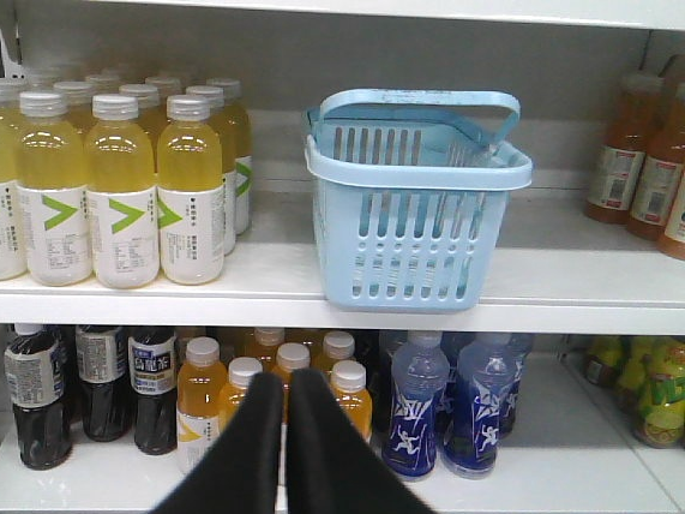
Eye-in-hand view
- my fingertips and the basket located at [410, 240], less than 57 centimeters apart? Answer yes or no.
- Yes.
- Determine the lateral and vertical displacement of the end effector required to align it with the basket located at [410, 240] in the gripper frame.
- 11.9 centimeters to the right / 10.3 centimeters down.
